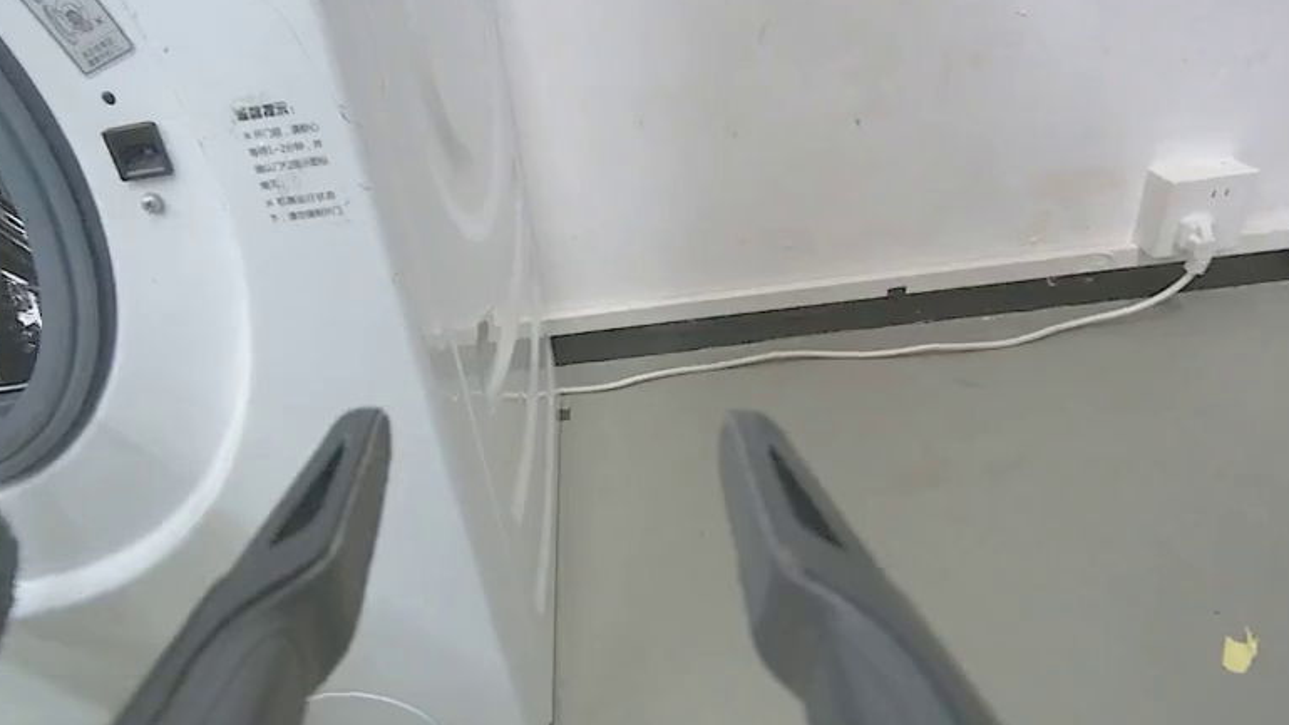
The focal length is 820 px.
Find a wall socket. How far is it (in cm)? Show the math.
Position in the image: (1196, 186)
Opposite edges: (1140, 208), (1247, 208)
Apparent span = 1247 - 1140 = 107 px
Physical span ~ 10.5 cm
Depth = focal length * physical span / apparent span = 820 * 10.5 / 107 = 80.5 cm
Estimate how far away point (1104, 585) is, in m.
0.635
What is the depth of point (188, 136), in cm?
32.4
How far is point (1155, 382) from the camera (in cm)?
79.6
